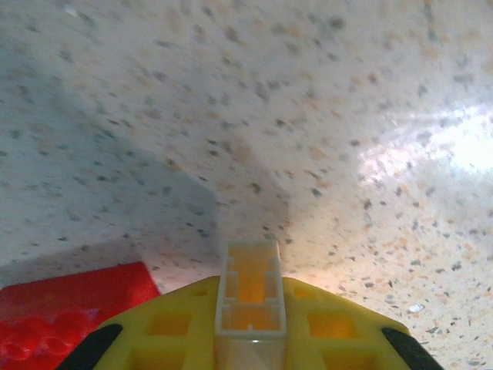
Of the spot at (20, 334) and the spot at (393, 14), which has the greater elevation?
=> the spot at (20, 334)
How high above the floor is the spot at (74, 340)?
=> 0.9 in
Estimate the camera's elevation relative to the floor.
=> 3.0 in
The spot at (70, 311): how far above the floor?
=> 0.7 in
